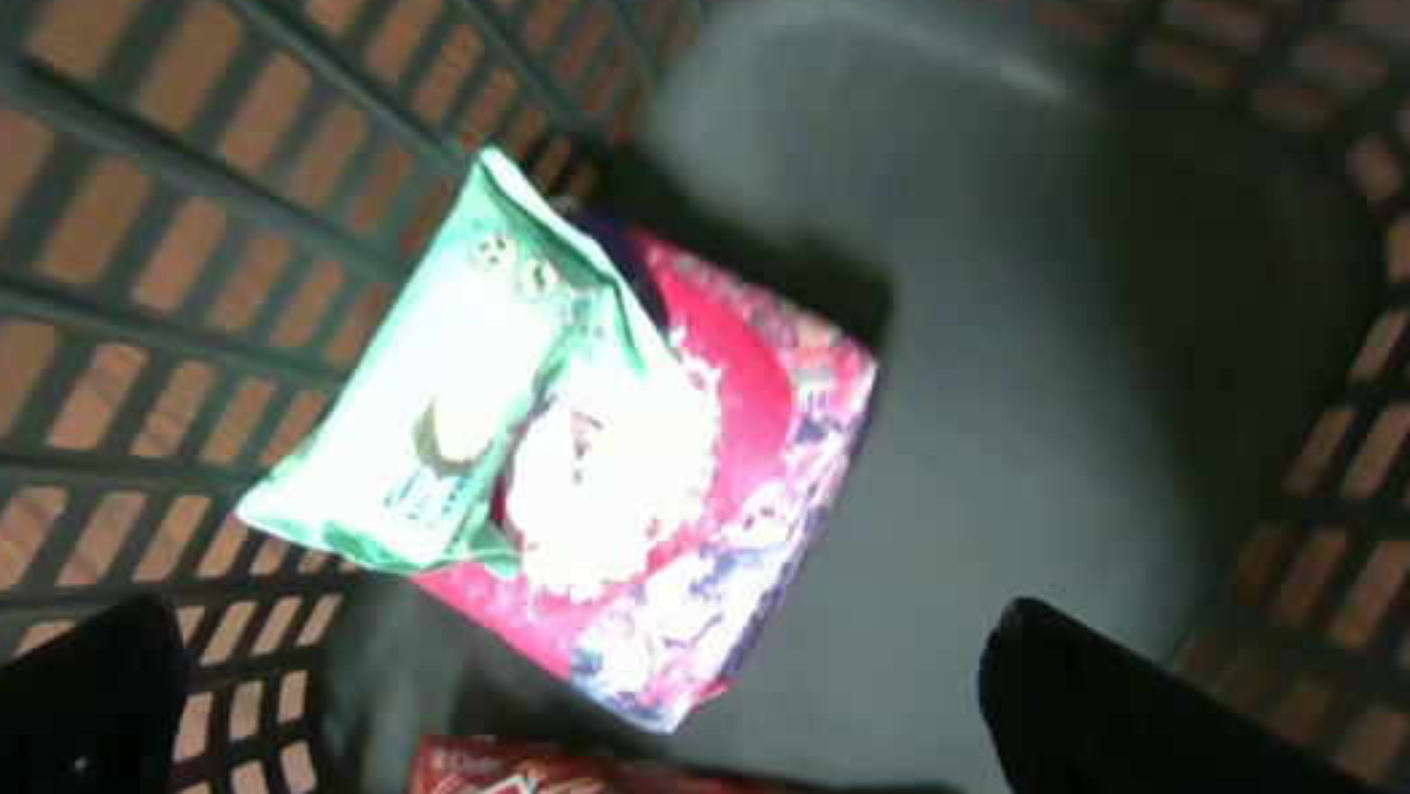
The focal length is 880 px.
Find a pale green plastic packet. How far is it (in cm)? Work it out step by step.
Location: (512, 308)
Edges: (376, 566), (597, 244)
Span in the image = sqrt((597 - 376)**2 + (566 - 244)**2) = 391 px
Actual span ~ 11.1 cm
Depth = focal length * actual span / span in the image = 880 * 11.1 / 391 = 25.0 cm
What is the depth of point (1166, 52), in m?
0.27
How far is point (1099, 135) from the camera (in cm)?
29.3
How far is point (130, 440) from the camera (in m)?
0.21
